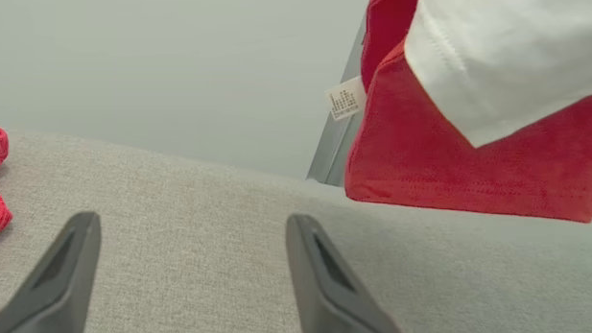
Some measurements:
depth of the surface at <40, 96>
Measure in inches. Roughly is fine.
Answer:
It's 27 inches away.
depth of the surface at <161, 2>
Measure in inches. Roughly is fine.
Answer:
It's 27 inches away.
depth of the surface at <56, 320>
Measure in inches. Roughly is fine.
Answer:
It's 3 inches away.
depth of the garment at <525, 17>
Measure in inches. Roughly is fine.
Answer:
It's 8 inches away.
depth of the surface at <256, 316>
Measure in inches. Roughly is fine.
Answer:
It's 11 inches away.
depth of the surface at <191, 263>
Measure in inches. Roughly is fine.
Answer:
It's 12 inches away.
